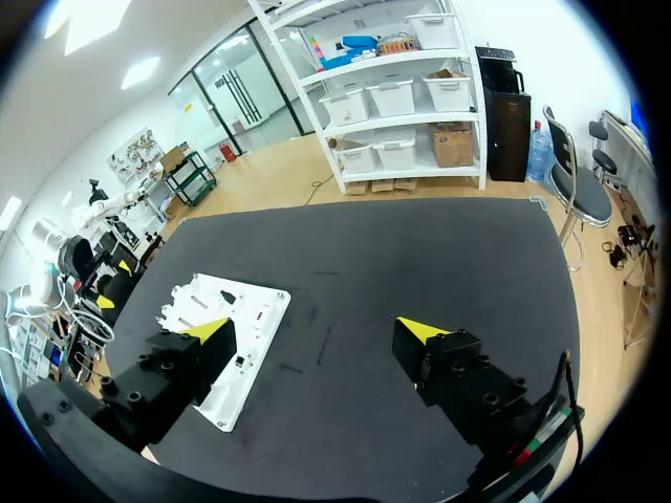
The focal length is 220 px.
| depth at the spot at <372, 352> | 25 cm |
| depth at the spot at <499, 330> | 19 cm |
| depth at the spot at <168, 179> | 261 cm |
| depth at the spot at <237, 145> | 331 cm |
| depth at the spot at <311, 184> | 192 cm |
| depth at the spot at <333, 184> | 179 cm |
